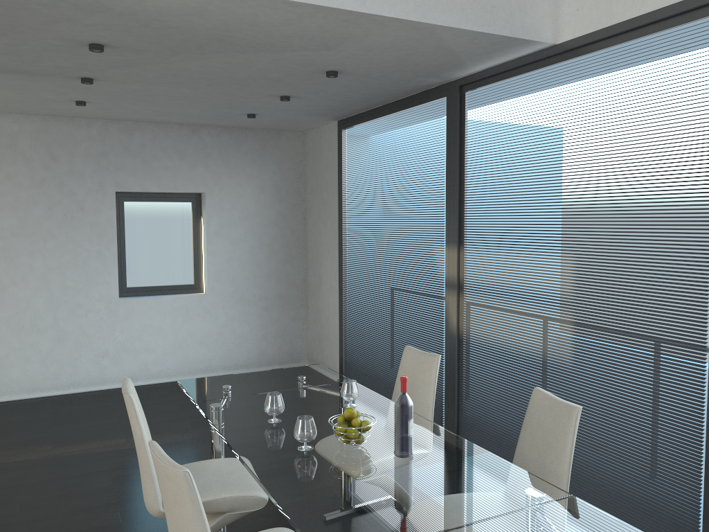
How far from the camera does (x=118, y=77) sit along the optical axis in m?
4.32

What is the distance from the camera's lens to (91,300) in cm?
613

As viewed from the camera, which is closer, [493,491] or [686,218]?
[493,491]

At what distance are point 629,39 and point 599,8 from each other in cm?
27

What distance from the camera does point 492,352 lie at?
4153 millimetres

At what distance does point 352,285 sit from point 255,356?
162 cm

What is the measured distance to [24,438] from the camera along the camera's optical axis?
4.81m

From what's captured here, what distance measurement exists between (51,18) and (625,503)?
3836mm

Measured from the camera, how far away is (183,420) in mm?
5226

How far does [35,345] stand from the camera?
5.93 meters

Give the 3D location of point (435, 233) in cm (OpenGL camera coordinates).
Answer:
(62, 25, -471)

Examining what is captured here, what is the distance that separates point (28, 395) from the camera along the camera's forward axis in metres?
5.92

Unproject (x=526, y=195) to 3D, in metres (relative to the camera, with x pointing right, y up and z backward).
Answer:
(1.08, 0.44, -3.85)

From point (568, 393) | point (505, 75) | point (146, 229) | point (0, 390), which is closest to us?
point (568, 393)

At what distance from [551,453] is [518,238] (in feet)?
5.64

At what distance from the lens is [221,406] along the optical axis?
318cm

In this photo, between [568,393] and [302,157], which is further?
[302,157]

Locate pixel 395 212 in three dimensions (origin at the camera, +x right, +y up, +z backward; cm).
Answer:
(35, 46, -528)

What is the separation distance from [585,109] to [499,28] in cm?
65

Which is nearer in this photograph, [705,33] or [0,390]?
[705,33]

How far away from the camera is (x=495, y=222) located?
4068 millimetres

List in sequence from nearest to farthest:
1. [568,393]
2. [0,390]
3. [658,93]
[658,93] → [568,393] → [0,390]

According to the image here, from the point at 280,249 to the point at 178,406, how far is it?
7.02 ft
